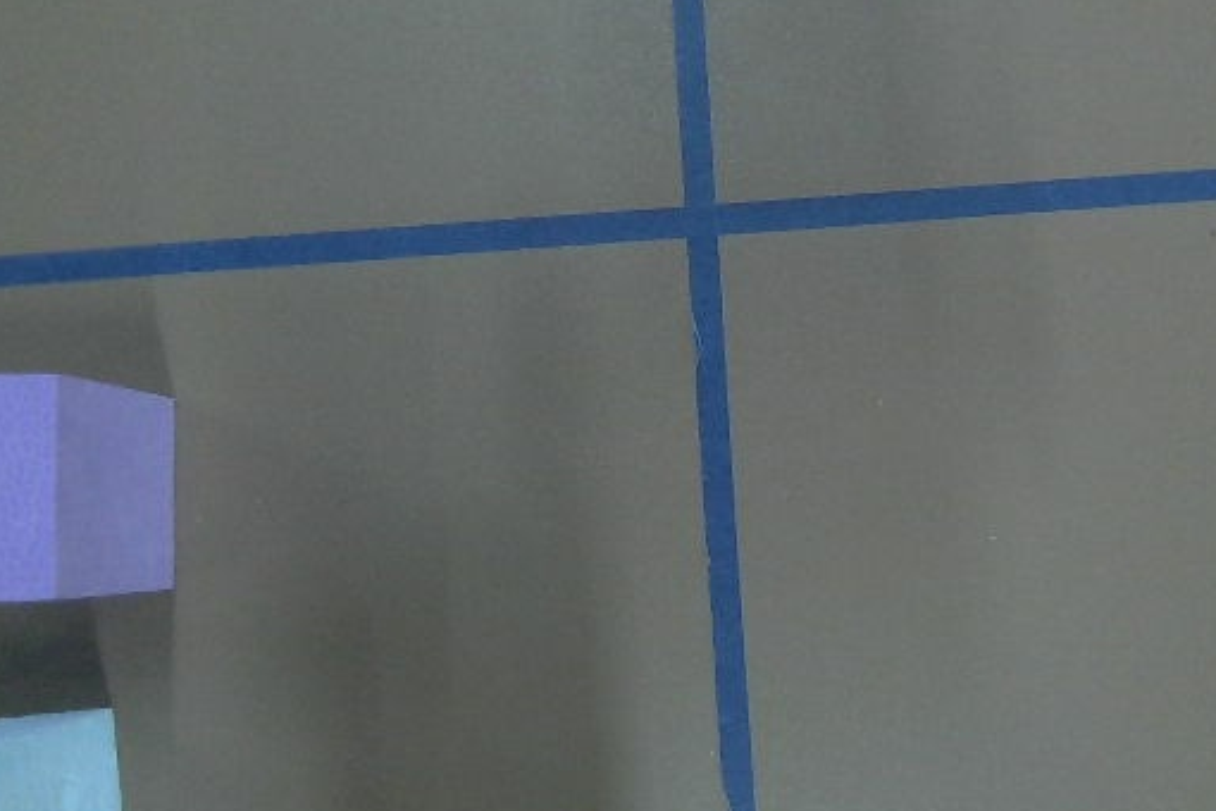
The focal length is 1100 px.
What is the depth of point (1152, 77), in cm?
35.6
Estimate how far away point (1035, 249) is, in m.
0.354
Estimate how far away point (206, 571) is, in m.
0.350
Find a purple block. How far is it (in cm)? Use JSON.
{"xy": [77, 452], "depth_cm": 30.0}
